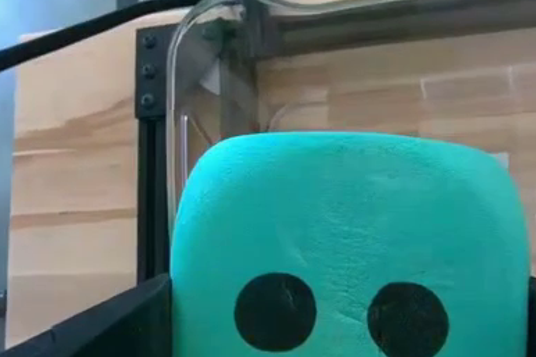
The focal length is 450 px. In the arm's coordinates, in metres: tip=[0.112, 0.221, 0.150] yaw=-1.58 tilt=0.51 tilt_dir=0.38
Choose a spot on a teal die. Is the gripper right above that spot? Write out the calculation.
Teal die: at (347, 306)
Spot straight below the gripper: (344, 289)
Offset right in the picture ≈ 0.003 m
Offset up in the picture ≈ -0.002 m
Picture right, in the arm's axes = (cos(yaw), sin(yaw)) = (cos(-1.58), sin(-1.58)) = (-0.009, -1.000)
Picture up, in the arm's axes = (-sin(yaw), cos(yaw)) = (1.000, -0.009)
Move = offset right · picture right + offset up · picture up = 0.003 · (-0.009, -1.000) + (-0.002) · (1.000, -0.009) = (-0.002, -0.003) m
New position = tip + move = (0.112, 0.221) + (-0.002, -0.003) = (0.110, 0.218) m
Distance to move = √((-0.002)² + (-0.003)²) = 0.004 m
Lined up (within 0.02 m)? 0.004 < 0.02, so yes
